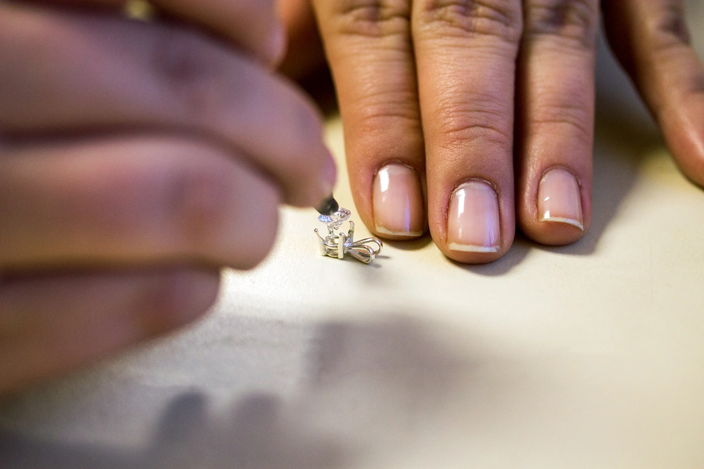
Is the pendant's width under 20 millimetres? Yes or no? yes
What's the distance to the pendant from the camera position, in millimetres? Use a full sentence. Seen from the camera, the pendant lies at a depth of 143 millimetres.
